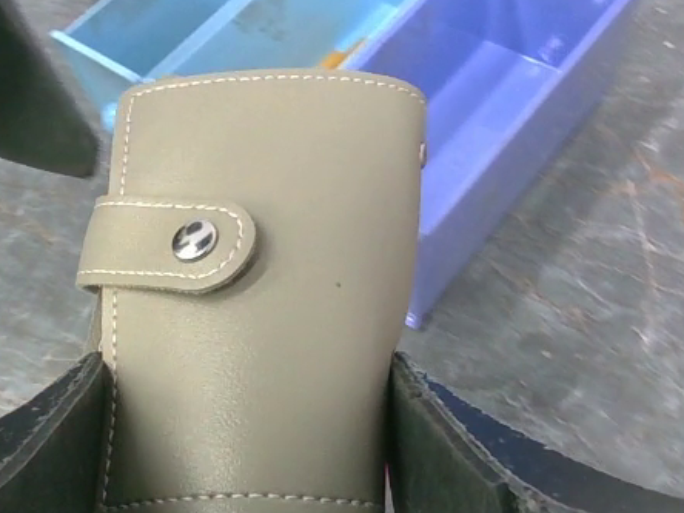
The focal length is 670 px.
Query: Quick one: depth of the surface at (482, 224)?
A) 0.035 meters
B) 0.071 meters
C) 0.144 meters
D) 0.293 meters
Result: D) 0.293 meters
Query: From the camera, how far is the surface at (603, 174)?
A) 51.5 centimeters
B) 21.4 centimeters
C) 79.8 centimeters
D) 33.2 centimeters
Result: D) 33.2 centimeters
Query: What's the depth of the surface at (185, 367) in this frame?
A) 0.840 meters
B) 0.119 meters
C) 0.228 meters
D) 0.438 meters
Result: B) 0.119 meters
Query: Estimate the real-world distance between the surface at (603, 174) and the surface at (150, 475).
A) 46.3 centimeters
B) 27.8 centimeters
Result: B) 27.8 centimeters
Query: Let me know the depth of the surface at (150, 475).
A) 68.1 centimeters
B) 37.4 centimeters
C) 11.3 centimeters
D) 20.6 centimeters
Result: C) 11.3 centimeters
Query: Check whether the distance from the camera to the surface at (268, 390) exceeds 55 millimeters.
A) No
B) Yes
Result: B) Yes
